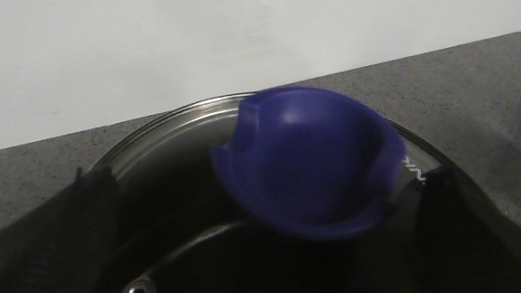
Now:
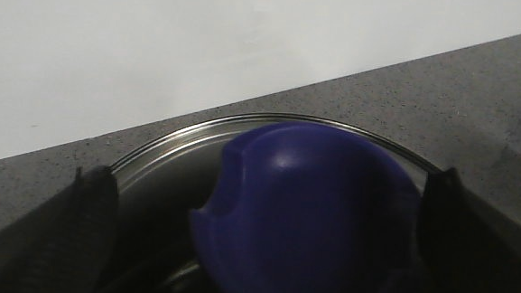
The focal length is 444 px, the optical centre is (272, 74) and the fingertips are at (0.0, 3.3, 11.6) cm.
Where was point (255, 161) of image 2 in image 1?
[267, 115]
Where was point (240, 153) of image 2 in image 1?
[254, 107]
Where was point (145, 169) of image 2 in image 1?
[159, 140]
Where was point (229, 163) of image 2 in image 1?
[244, 115]
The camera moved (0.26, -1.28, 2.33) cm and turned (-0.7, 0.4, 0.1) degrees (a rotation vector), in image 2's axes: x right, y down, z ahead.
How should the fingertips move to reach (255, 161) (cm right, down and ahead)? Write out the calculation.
Same point in image 1: (267, 115)
Lens distortion: small
With the camera's turn undone = (267, 115) rotated by (0.7, -0.4, -0.1) degrees = (264, 110)
Shift in y = 110 - 161 = -51 px
Pixels from centre = 110 - 74 = 36 px
Depth = (focal length × move down - pixels from centre × move ahead) / shift = (444 × (-1.28) - 36 × 2.33) / (-51) = (-568.32 - 83.88) / (-51) = -652.2 / (-51) = 12.8 cm
Right of the camera = (x - centre x) × depth / focal length = (255 - 272) × 12.8 / 444 = -0.5 cm
Down from the camera = (y - centre y) × depth / focal length = (161 - 74) × 12.8 / 444 = 2.5 cm
From the fingertips = (right, down, depth) - fingertips = (-0.5, 2.5, 12.8) - (0.0, 3.3, 11.6) = (-0.5, -0.8, 1.2) cm
Is that point where the fingertips would close? maybe
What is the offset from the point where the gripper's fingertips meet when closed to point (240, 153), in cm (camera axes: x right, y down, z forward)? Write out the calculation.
Same point in image 1: (254, 107)
Lens distortion: small
With the camera's turn undone = (254, 107) rotated by (0.7, -0.4, -0.1) degrees = (251, 102)
Shift in y = 102 - 153 = -51 px
Pixels from centre = 102 - 74 = 28 px
Depth = (focal length × move down - pixels from centre × move ahead) / shift = (444 × (-1.28) - 28 × 2.33) / (-51) = (-568.32 - 65.24) / (-51) = -633.56 / (-51) = 12.4 cm
Right of the camera = (x - centre x) × depth / focal length = (240 - 272) × 12.4 / 444 = -0.9 cm
Down from the camera = (y - centre y) × depth / focal length = (153 - 74) × 12.4 / 444 = 2.2 cm
From the fingertips = (right, down, depth) - fingertips = (-0.9, 2.2, 12.4) - (0.0, 3.3, 11.6) = (-0.9, -1.1, 0.8) cm
Is that point where the fingertips would close? maybe
